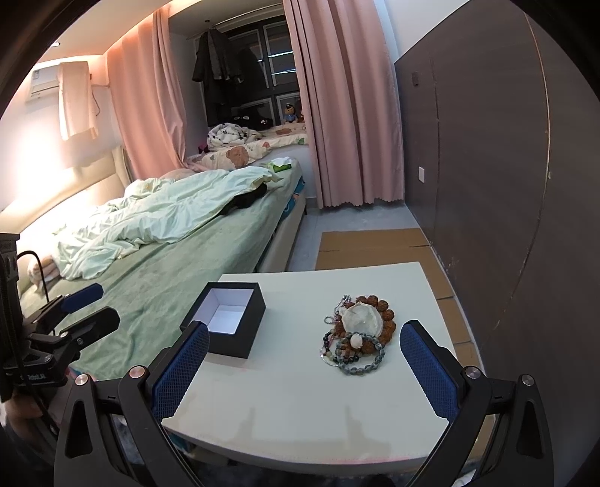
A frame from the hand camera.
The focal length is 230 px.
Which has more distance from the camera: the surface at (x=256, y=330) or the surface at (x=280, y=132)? The surface at (x=280, y=132).
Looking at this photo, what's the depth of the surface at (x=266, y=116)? 2.36 metres.
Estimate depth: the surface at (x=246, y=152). 1.76 metres.
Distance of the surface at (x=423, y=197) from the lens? 1.28 metres.
